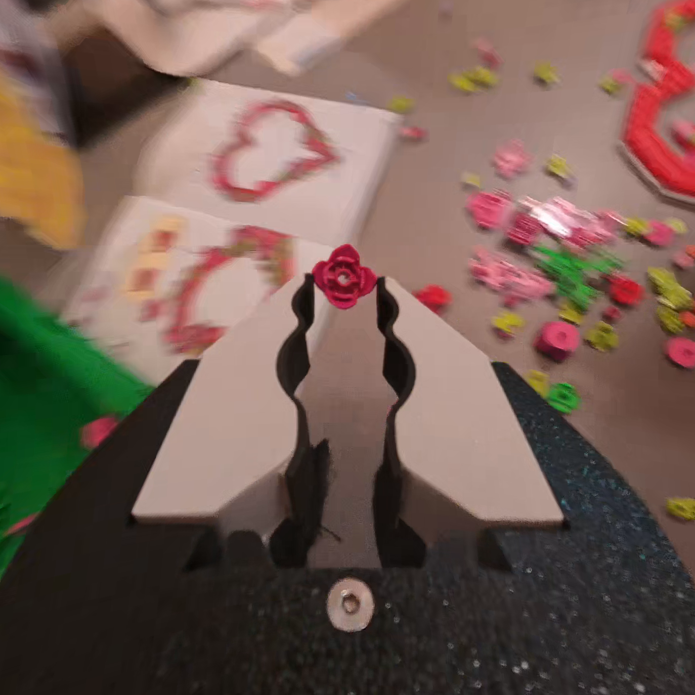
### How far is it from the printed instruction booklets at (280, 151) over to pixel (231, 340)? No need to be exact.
24 centimetres

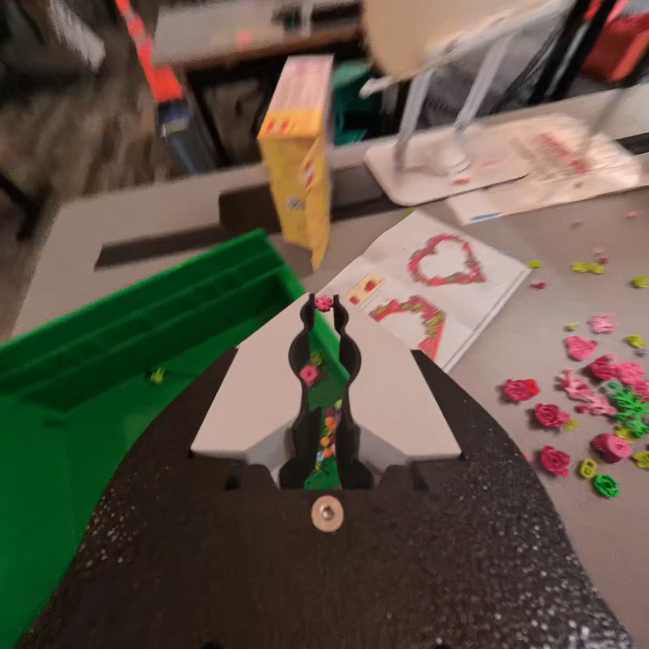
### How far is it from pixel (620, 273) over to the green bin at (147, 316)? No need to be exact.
52 centimetres

